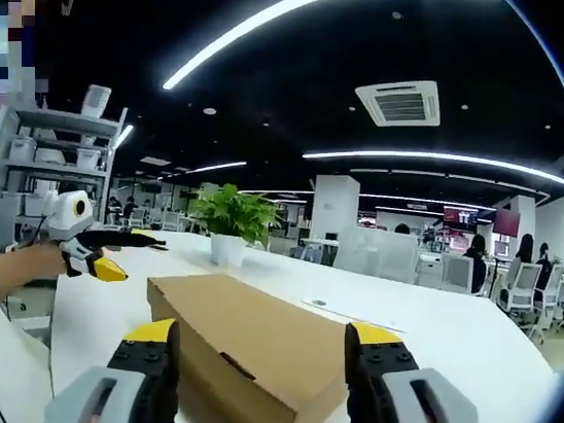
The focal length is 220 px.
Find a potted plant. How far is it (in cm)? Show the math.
Position in the image: (236, 218)
Edge pixels: (211, 232), (274, 209)
Apparent size = √((274 - 211)² + (232 - 209)²) = 67 px
Actual size ≈ 27.6 cm
Distance from the camera = focal length · actual size / apparent size = 220 · 27.6 / 67 = 90.6 cm
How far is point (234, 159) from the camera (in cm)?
520.6
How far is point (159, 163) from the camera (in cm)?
512.5
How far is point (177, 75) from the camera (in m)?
1.980
